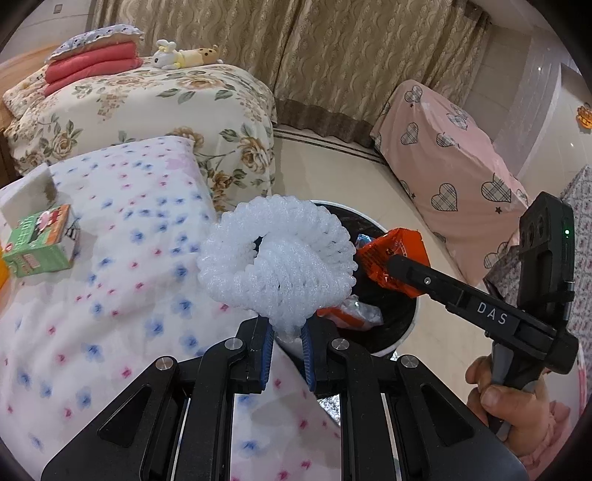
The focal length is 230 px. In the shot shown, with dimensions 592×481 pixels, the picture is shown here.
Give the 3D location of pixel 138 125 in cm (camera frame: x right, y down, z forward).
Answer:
(-51.1, -41.1, 59.8)

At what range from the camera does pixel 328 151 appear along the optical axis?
1.635 meters

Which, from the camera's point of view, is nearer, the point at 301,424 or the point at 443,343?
the point at 301,424

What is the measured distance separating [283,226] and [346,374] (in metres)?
0.063

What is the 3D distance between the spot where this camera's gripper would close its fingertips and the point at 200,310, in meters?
0.060

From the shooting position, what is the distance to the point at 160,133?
62.8 cm

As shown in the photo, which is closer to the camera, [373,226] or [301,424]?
[301,424]

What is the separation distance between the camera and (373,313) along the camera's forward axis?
10.61 inches

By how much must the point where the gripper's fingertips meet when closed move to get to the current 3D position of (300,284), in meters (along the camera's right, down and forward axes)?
(0.006, -0.019, -0.041)

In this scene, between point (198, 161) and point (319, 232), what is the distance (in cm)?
74.5

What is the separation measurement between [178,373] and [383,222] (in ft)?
4.149

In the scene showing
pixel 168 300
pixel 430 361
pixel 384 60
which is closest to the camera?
pixel 168 300

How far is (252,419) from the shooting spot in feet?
0.341

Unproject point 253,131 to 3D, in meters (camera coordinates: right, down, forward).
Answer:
(-0.107, -0.377, 0.698)

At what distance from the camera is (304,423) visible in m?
0.109

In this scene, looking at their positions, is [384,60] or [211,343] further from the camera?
[384,60]

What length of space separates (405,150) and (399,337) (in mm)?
1673

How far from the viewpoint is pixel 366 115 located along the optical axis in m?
1.706

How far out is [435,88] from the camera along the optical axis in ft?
4.559

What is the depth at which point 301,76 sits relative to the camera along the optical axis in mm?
1453

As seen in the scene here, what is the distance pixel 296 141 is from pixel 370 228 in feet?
4.981

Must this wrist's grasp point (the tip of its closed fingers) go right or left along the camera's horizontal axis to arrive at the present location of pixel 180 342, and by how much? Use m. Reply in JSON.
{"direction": "left", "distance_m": 0.067}

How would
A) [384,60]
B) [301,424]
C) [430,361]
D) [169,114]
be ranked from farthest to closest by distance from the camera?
[384,60]
[430,361]
[169,114]
[301,424]

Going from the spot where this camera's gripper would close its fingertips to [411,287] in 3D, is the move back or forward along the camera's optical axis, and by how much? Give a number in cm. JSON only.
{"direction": "forward", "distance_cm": 2.8}

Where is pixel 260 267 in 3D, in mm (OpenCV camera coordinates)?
(-9, 9, 86)

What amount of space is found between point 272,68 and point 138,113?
50.63 inches

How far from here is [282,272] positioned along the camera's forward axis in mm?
88
